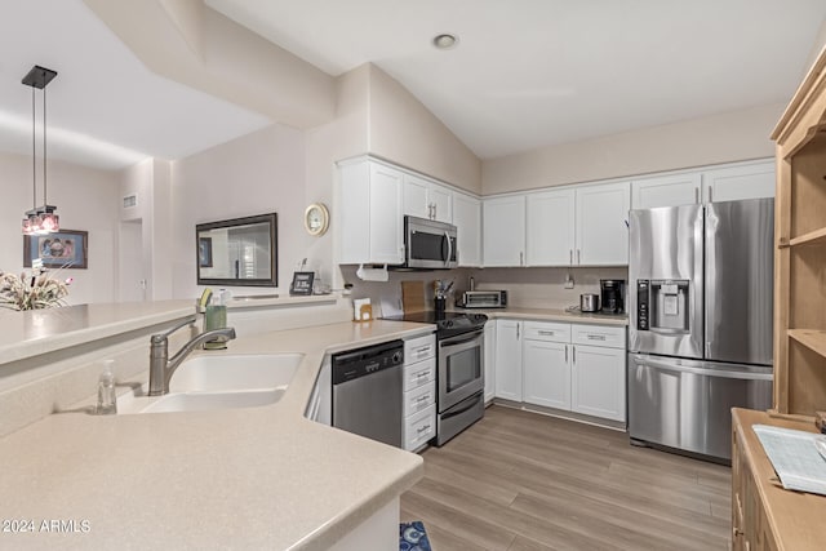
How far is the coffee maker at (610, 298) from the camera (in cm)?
377.3
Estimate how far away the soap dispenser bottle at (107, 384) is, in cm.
104.0
